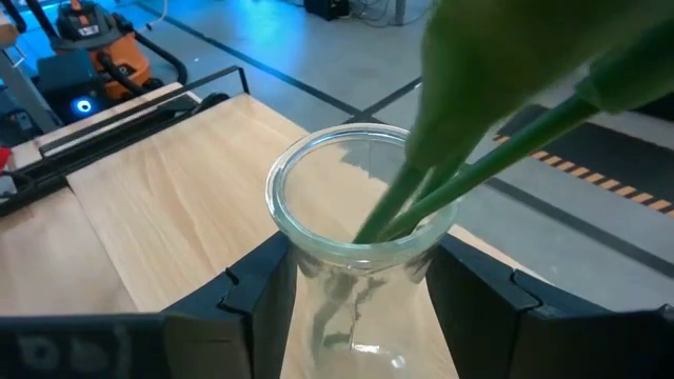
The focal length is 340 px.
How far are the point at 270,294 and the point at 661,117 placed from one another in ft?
8.609

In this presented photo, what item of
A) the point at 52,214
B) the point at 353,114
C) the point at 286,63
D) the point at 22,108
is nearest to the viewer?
the point at 52,214

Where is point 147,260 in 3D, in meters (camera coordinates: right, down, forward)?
(-0.131, 0.052, 0.239)

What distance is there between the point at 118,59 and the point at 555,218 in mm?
2544

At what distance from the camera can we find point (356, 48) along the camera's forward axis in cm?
274.3

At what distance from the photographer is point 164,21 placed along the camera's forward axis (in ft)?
11.384

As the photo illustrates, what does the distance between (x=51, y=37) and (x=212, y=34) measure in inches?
52.52

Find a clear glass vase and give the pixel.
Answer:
(353,275)

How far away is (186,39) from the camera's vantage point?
3.090m

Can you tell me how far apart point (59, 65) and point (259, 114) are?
1.921 meters

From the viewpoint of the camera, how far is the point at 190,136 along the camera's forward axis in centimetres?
34.1

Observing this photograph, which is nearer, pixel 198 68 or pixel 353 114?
pixel 353 114

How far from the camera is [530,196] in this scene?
1.569m

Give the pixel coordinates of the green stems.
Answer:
(442, 179)

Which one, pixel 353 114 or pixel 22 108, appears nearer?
pixel 22 108

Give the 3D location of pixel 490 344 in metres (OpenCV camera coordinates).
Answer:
(0.031, 0.032, 0.069)

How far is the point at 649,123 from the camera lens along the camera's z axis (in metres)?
1.872

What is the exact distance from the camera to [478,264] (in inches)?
3.04

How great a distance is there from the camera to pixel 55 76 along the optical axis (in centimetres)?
160.2
